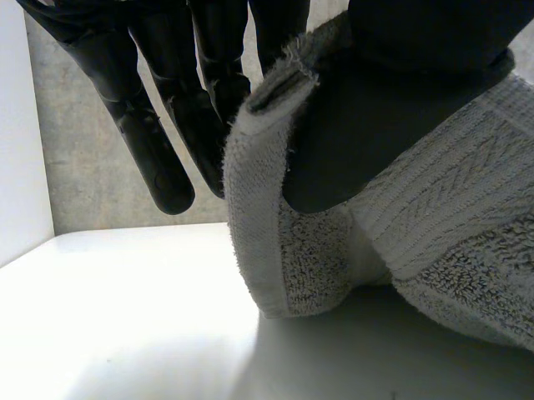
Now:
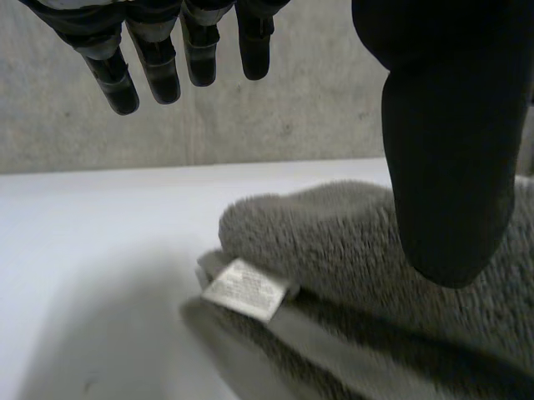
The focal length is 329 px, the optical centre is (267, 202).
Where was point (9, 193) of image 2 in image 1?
[202, 240]
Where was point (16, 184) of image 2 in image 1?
[201, 232]
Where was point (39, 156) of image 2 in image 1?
[212, 208]
